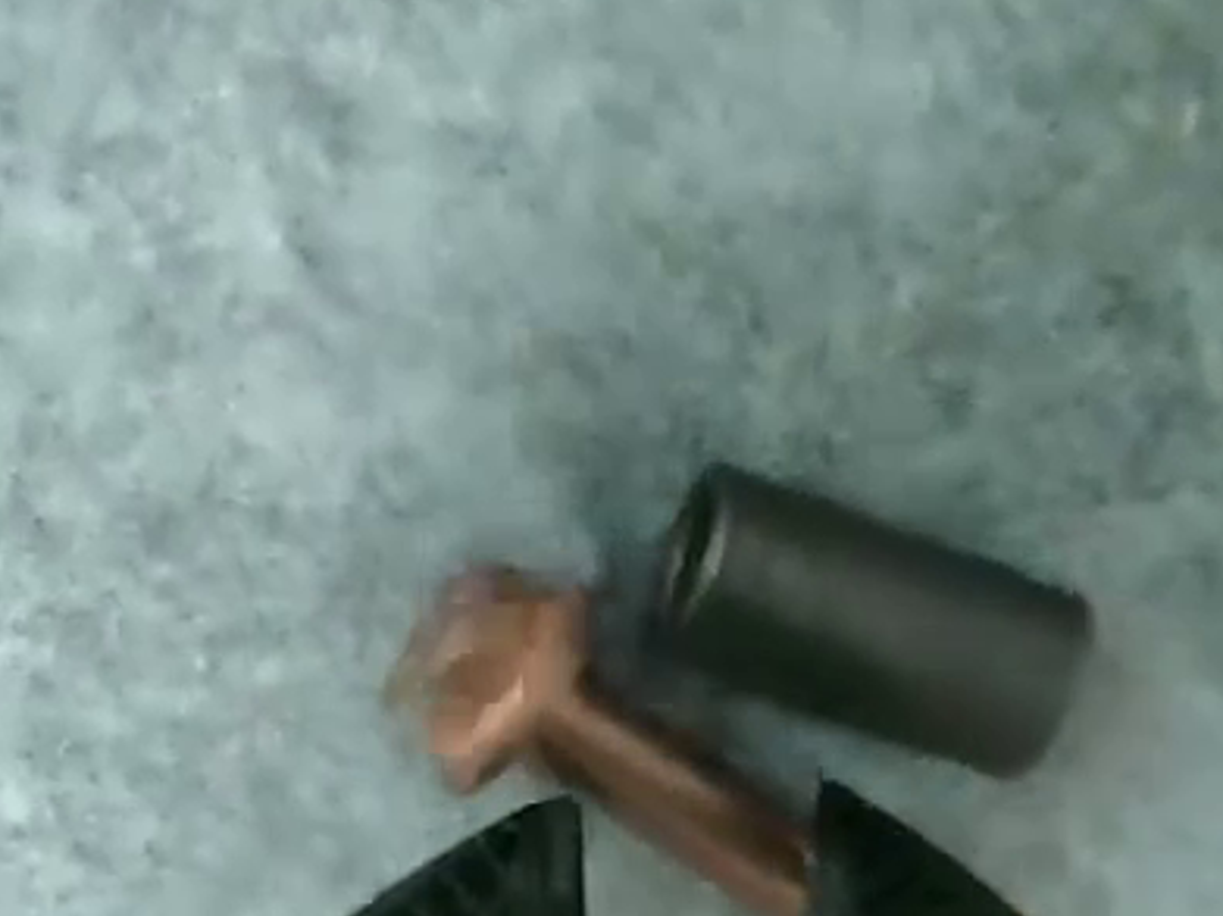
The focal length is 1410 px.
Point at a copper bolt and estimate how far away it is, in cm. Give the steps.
Pixel: (495, 667)
Endpoints: (410, 643), (762, 791)
Span in pixels = sqrt((762 - 410)^2 + (791 - 643)^2) = 382 px
Actual span: about 3.5 cm
Distance from the camera = focal length * actual span / span in pixels = 1410 * 3.5 / 382 = 12.9 cm
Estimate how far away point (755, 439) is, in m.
0.123
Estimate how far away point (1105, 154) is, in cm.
11.7
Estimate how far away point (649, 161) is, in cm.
11.5
